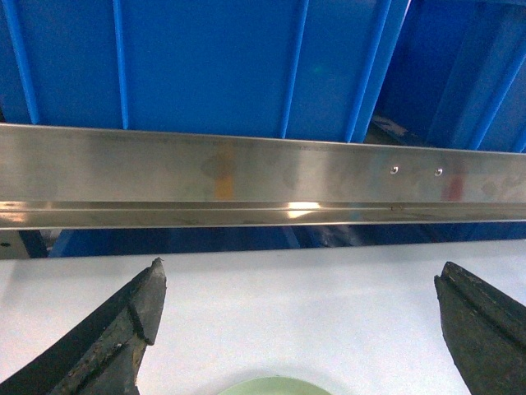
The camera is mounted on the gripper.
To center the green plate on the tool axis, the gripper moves 2 mm left and 216 mm down.
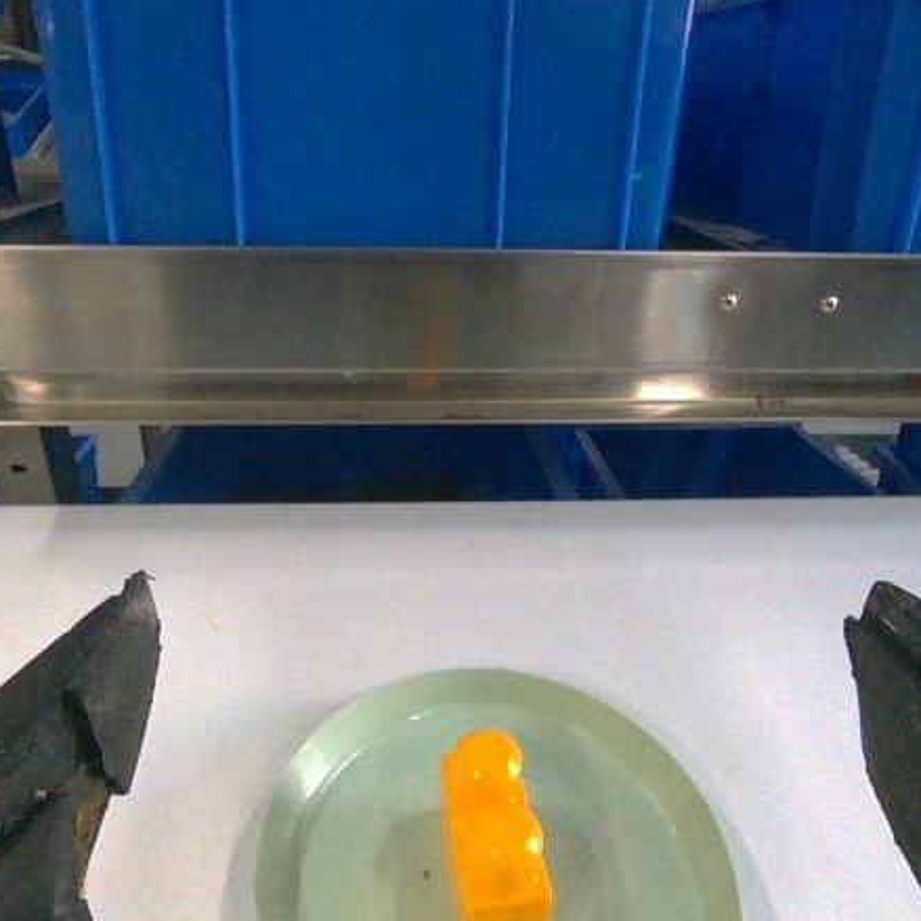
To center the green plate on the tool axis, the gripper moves 38 mm left and 244 mm down.
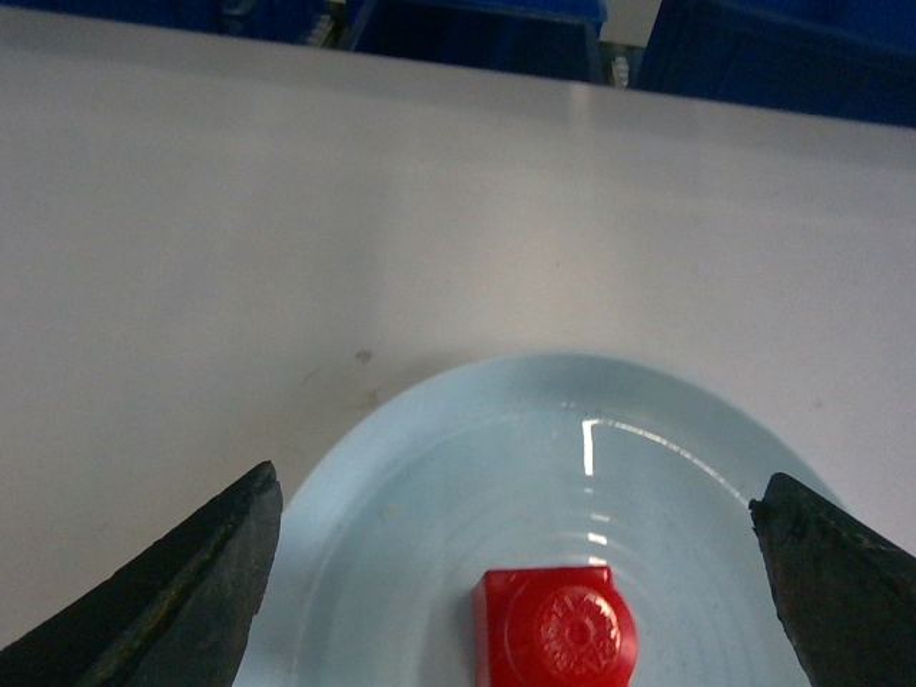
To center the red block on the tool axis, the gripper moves 9 mm right and 42 mm down.
